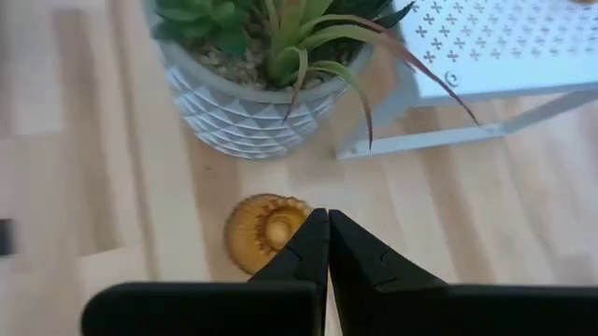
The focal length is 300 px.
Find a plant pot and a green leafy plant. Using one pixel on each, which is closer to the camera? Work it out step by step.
Plant pot: at (234, 113), depth ≈ 16.4 cm
Green leafy plant: at (198, 19), depth ≈ 13.9 cm
Depths: 13.9 < 16.4
Answer: green leafy plant
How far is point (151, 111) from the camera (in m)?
0.251
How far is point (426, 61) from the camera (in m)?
0.170
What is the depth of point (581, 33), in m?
0.208
